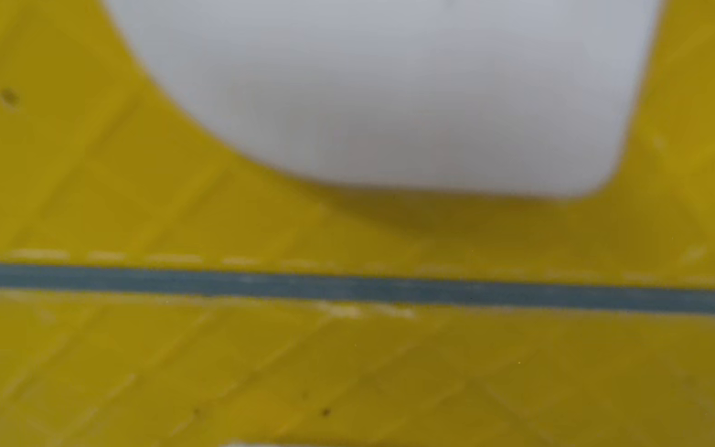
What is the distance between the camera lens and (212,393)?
90 mm

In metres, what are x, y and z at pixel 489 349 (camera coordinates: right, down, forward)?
(0.018, 0.016, 0.082)

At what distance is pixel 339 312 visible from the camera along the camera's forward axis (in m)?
0.079

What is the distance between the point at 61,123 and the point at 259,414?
49 mm

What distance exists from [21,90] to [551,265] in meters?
0.058

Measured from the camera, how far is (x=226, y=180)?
0.065 metres

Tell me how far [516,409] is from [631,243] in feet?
0.104

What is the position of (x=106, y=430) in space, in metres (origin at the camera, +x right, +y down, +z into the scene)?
(-0.038, 0.029, 0.096)

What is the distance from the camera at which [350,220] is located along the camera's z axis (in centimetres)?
6.9

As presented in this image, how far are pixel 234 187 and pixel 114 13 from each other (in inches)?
0.77

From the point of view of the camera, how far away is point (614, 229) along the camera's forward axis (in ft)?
0.220

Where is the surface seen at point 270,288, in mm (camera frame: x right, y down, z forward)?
(-10, 8, 76)

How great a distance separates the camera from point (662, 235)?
0.067 m

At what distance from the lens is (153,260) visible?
0.073 metres

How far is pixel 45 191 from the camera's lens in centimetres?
6.7

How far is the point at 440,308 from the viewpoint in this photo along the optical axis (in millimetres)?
77

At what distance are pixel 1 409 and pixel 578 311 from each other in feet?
0.275
